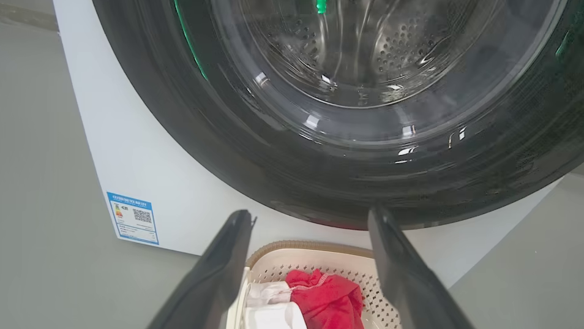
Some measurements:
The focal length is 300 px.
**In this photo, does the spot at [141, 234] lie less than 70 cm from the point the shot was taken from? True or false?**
true

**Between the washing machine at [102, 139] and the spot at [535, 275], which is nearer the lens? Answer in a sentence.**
Between the spot at [535, 275] and the washing machine at [102, 139], the lens is nearest to the washing machine at [102, 139].

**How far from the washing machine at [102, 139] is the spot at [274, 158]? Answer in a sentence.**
The segment joining the spot at [274, 158] and the washing machine at [102, 139] has a length of 23.4 cm.

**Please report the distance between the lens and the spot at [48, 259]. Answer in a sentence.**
The z-distance from the camera to the spot at [48, 259] is 48.8 cm.

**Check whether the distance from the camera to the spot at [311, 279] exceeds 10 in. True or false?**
true

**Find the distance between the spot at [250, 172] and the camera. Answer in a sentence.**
Looking through the camera, the spot at [250, 172] is about 34.1 cm away.

